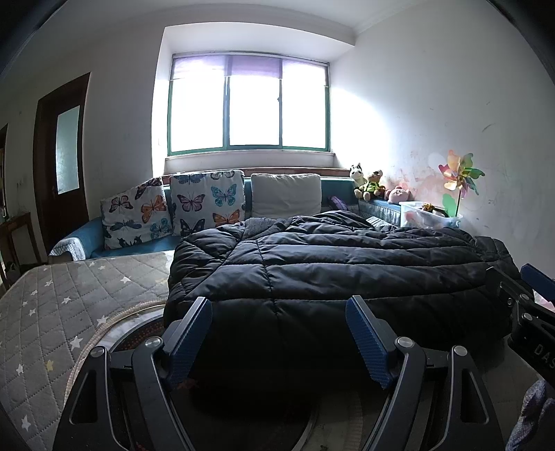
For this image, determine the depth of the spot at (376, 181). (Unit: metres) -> 2.622 metres
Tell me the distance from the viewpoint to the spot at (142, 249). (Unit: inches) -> 65.1 inches
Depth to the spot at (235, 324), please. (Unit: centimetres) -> 17.7 centimetres
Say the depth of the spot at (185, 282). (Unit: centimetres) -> 23.5 centimetres
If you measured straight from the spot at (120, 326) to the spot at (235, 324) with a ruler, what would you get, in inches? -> 10.1 inches
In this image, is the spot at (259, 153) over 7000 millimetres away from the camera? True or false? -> False
